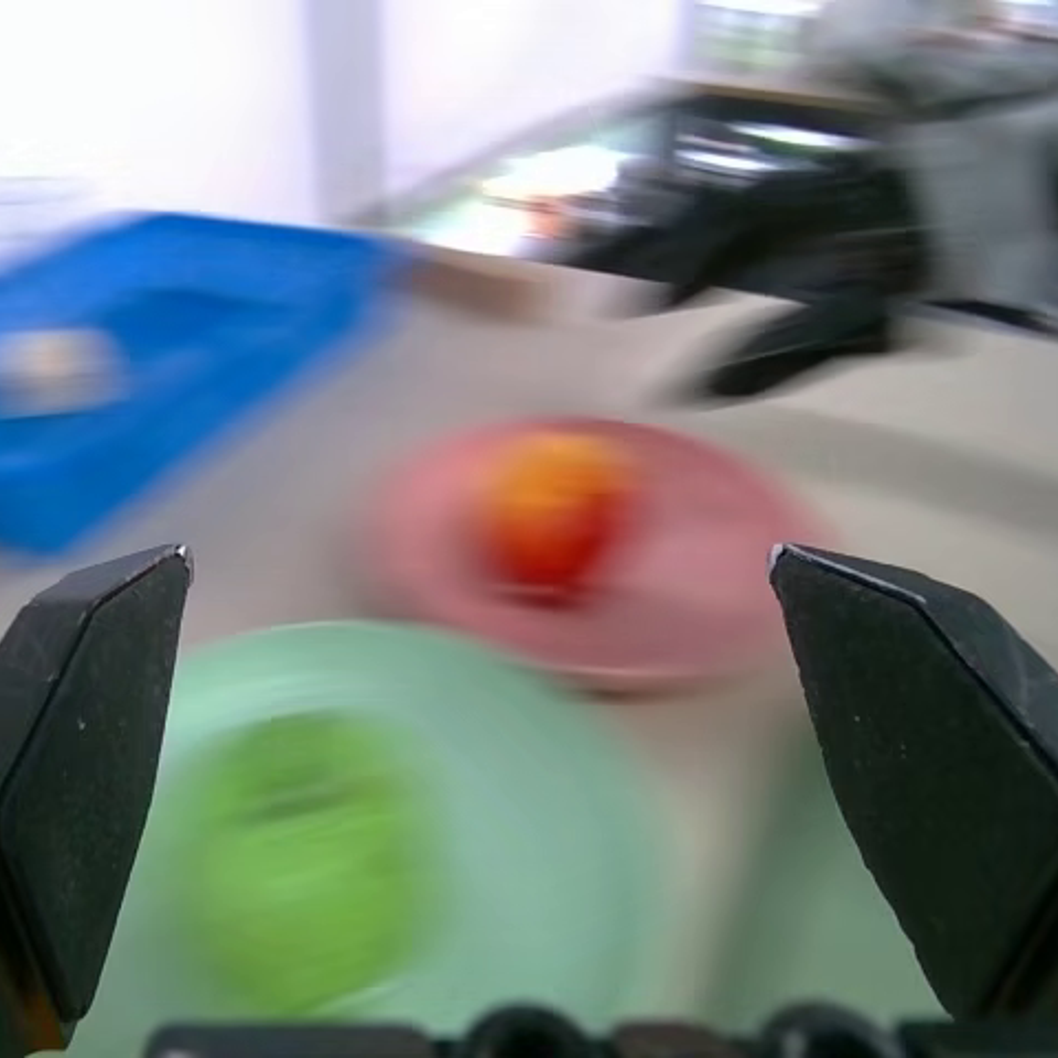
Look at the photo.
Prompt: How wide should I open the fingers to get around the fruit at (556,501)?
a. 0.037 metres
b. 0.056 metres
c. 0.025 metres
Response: b. 0.056 metres

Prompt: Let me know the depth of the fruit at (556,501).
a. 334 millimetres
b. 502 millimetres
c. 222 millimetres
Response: a. 334 millimetres

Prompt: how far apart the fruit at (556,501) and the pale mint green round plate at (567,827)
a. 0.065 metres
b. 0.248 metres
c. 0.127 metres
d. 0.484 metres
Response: c. 0.127 metres

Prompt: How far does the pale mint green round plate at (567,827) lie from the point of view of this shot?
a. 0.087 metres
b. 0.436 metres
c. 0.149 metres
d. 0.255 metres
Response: d. 0.255 metres

